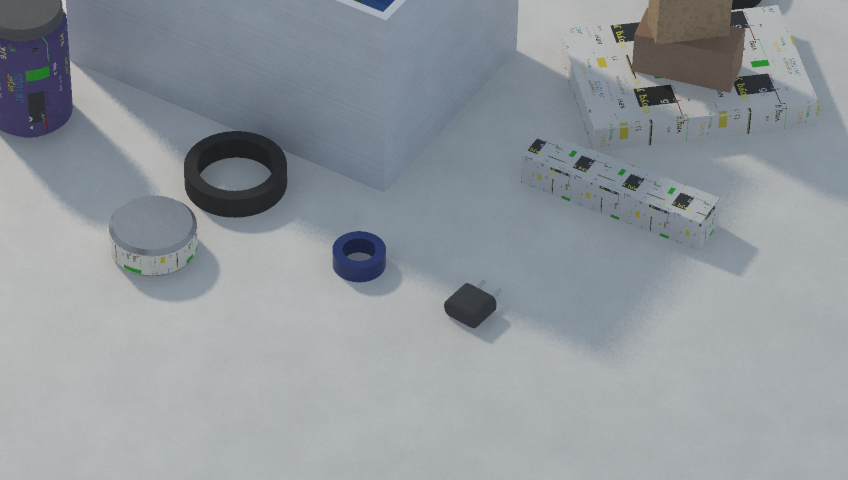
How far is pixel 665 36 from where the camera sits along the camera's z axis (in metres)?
3.58

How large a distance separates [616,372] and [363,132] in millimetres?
361

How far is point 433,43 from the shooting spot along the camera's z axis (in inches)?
137.83

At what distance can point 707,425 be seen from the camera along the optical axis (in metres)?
3.30

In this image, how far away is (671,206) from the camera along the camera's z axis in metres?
3.47

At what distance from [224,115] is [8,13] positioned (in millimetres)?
245

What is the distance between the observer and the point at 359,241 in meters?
3.46

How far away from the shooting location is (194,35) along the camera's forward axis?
3544mm

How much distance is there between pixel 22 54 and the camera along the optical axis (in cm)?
350.2

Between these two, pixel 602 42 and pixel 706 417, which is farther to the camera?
pixel 602 42

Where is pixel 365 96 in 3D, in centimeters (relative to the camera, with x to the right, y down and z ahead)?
(-5.7, -13.9, 346.2)

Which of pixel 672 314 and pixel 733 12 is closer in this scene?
pixel 672 314

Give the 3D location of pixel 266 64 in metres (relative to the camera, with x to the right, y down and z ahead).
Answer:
(-0.155, -0.172, 3.512)

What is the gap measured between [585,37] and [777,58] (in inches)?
7.77

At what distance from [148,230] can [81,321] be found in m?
0.11

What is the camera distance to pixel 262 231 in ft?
11.44
